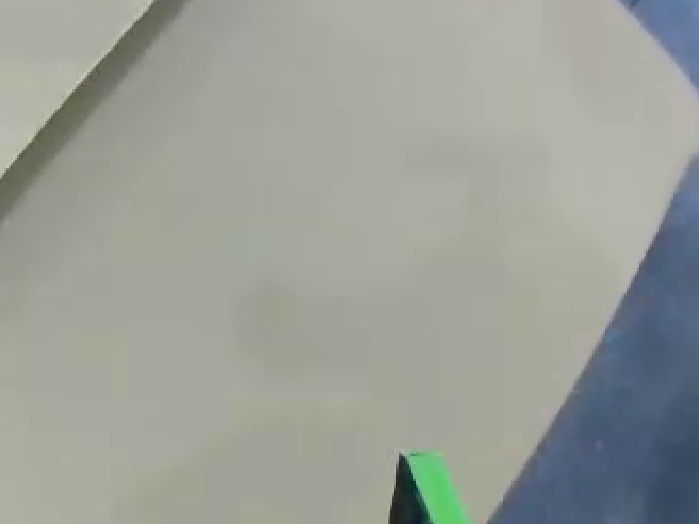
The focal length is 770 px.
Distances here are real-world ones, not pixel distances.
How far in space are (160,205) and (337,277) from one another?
3.95 inches

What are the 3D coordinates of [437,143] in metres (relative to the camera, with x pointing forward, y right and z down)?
(0.434, 0.051, -0.067)

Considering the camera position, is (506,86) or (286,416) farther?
(506,86)

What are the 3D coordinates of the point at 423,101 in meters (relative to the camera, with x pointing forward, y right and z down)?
(0.432, 0.043, -0.091)

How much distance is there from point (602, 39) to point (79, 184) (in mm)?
344

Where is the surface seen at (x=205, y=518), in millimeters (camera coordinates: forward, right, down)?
(379, -72, 133)

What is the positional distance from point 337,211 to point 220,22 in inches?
4.68

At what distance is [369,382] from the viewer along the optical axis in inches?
16.26

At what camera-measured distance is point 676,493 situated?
1616mm

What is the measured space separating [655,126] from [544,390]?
0.644 ft

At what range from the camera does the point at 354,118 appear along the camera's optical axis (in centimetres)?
41.7

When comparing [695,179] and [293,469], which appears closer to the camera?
[293,469]

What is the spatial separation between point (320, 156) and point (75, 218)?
0.434 ft

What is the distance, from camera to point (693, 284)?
1.66 m

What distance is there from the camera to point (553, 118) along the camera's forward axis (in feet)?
1.52

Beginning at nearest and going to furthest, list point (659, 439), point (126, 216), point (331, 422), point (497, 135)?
1. point (126, 216)
2. point (331, 422)
3. point (497, 135)
4. point (659, 439)

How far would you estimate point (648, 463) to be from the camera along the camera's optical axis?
1.59 meters

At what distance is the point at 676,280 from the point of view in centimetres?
163.7

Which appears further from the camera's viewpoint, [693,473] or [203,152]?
[693,473]

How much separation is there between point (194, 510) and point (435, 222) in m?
0.20

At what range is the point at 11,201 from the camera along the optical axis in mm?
352

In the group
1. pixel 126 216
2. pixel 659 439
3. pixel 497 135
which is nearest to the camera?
pixel 126 216

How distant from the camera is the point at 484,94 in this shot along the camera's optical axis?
0.45 meters
